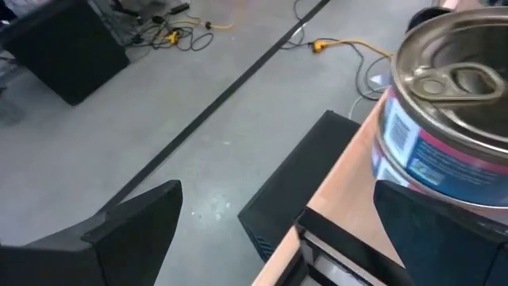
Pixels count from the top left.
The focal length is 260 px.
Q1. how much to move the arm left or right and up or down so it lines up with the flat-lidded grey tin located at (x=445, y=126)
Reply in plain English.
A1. The sideways and vertical offset from the gripper's axis to the flat-lidded grey tin located at (x=445, y=126) is 0.061 m right and 0.029 m up.

